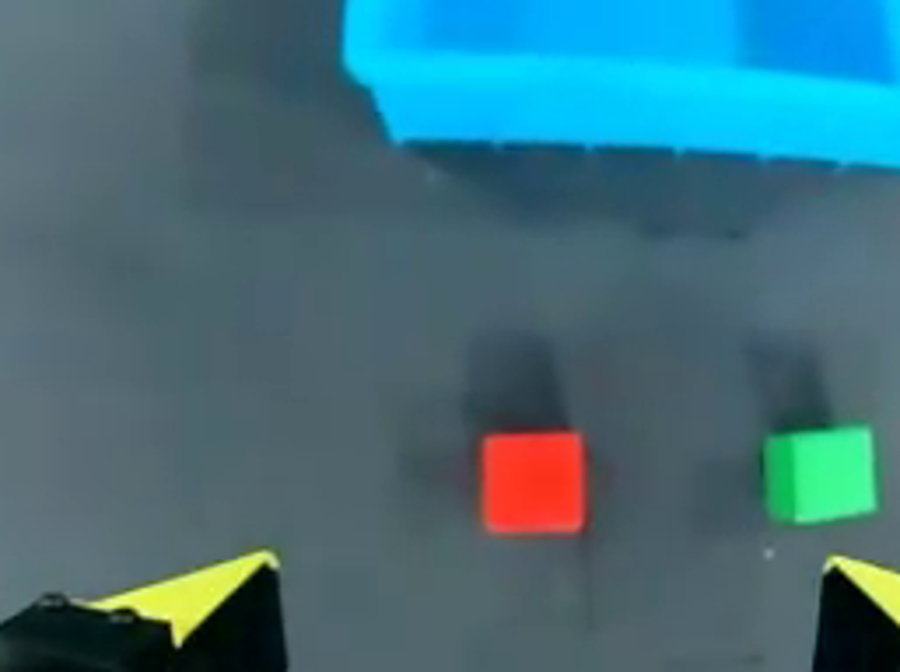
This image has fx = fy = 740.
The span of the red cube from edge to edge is 1.3 inches.
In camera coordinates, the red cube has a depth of 8.9 inches.
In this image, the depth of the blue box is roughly 8.9 inches.
